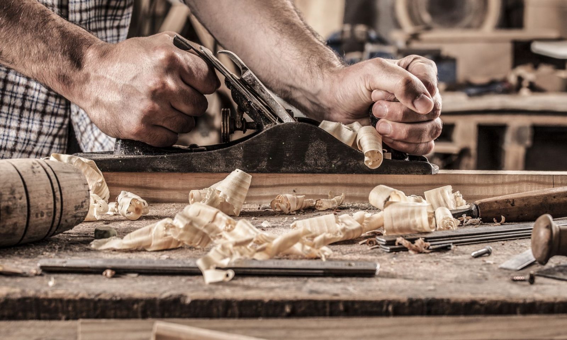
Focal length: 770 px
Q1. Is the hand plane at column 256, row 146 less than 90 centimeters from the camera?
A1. Yes

